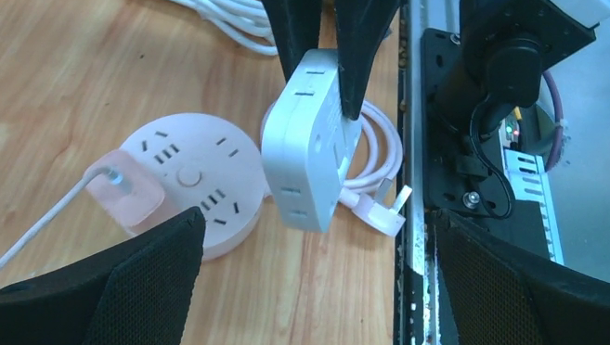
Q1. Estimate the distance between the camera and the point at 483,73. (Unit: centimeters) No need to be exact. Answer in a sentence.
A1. Measured from the camera, the point at 483,73 is 27 centimeters away.

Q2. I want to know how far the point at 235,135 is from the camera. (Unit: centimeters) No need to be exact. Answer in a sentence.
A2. Relative to the camera, the point at 235,135 sits at a depth of 28 centimeters.

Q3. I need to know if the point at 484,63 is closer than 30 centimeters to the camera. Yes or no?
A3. yes

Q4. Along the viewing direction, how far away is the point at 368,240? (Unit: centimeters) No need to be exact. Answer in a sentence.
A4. The camera sees the point at 368,240 at a depth of 30 centimeters.

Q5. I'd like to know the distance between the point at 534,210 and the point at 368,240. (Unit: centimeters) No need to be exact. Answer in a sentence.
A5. A straight line from the point at 534,210 to the point at 368,240 would be 15 centimeters long.

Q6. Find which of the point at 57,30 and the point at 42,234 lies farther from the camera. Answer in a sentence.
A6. From the camera's viewpoint, the farther of the point at 57,30 and the point at 42,234 is the point at 57,30.

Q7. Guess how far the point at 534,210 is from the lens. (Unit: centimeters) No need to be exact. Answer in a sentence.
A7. From the look of it, the point at 534,210 is 33 centimeters from the camera.

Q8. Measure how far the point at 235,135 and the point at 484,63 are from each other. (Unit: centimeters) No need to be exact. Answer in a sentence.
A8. The 3D distance between the point at 235,135 and the point at 484,63 comes to 18 centimeters.

